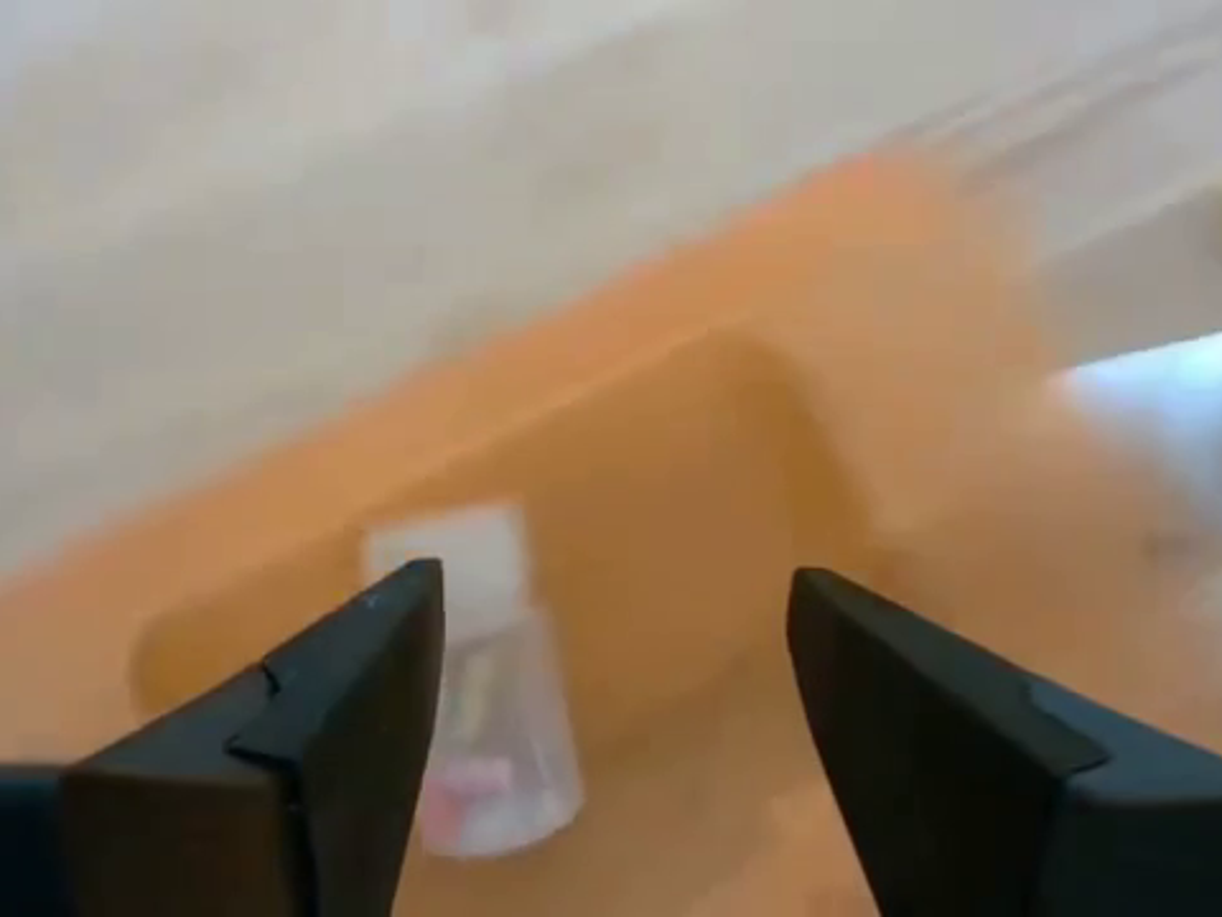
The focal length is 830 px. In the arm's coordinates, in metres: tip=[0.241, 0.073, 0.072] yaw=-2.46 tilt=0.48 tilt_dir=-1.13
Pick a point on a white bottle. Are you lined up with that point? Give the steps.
White bottle: pixel (500, 801)
Where the gripper would land: (558, 590)
Error right in the picture: about -0.014 m
Error up in the picture: about -0.040 m
Picture right, in the arm's axes = (cos(yaw), sin(yaw)) = (cos(-2.46), sin(-2.46)) = (-0.777, -0.630)
Picture up, in the arm's axes = (-sin(yaw), cos(yaw)) = (0.630, -0.777)
Move = error right * picture right + error up * picture up = -0.014 * (-0.777, -0.630) + (-0.040) * (0.630, -0.777) = (-0.014, 0.040) m
Goal = tip + move = (0.241, 0.073) + (-0.014, 0.040) = (0.227, 0.113) m
Distance to move = sqrt((-0.014)^2 + 0.040^2) = 0.042 m
Lined up (within 0.02 m)? 0.042 >= 0.02, so no
